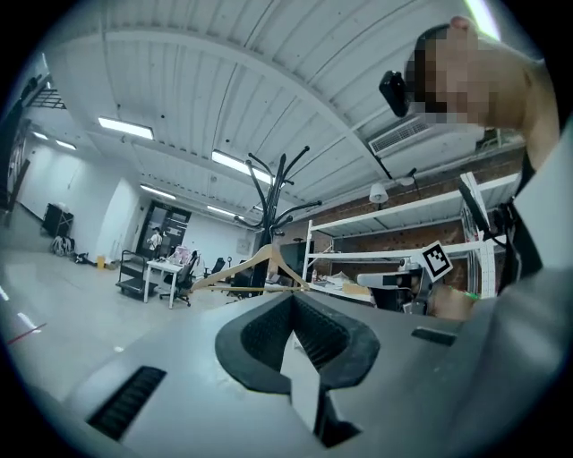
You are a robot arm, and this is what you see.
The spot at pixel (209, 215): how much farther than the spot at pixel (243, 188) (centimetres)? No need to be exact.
160 centimeters

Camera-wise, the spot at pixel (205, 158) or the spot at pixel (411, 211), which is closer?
The spot at pixel (411, 211)

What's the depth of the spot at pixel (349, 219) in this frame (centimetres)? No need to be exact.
159 centimeters

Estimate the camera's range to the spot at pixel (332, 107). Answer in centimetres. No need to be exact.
112 centimeters

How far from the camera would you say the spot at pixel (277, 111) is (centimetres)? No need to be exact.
133 centimeters

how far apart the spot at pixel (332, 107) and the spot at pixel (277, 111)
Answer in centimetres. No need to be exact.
66 centimeters

